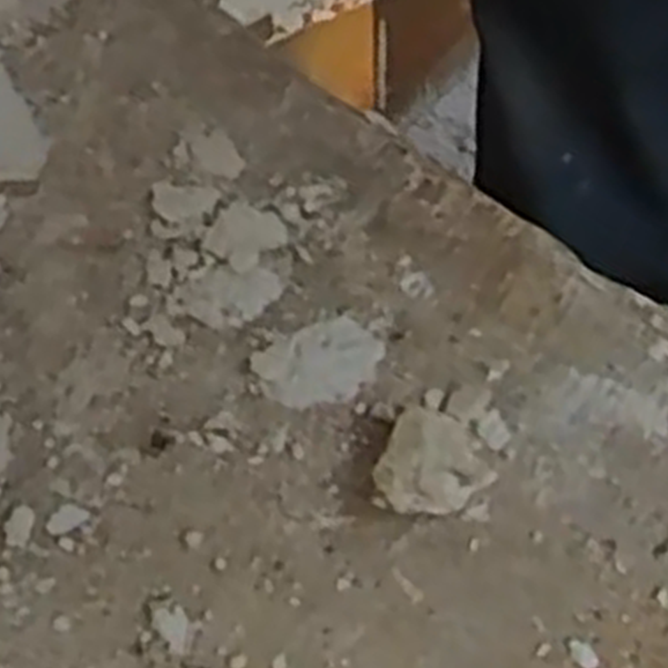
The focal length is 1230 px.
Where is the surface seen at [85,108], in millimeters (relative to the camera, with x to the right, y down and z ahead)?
(-30, -27, 150)

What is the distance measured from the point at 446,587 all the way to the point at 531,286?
3.6cm

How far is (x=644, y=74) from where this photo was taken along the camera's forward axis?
0.533 metres

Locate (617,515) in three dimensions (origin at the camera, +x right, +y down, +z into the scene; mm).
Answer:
(28, 18, 119)

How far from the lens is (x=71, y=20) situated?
0.157m

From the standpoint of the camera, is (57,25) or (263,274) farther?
(57,25)

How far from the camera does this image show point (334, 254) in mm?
138

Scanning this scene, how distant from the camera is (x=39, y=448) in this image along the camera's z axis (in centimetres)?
12.7

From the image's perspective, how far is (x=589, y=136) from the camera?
54.4cm

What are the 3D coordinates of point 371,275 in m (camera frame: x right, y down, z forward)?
(0.004, -0.006, 0.137)

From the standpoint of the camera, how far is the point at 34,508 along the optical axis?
0.123m

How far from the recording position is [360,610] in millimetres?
116

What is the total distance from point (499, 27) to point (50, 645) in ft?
1.550

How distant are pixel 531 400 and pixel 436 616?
0.082 ft

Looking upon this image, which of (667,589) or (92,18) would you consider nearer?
(667,589)

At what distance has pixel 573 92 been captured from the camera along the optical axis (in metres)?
0.544

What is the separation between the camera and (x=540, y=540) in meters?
0.119

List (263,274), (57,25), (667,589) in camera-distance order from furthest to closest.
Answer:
(57,25)
(263,274)
(667,589)

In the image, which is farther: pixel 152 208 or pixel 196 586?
pixel 152 208

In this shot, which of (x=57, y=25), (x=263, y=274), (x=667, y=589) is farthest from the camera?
(x=57, y=25)

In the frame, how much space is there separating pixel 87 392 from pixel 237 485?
20 millimetres

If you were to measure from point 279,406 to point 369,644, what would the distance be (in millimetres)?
27
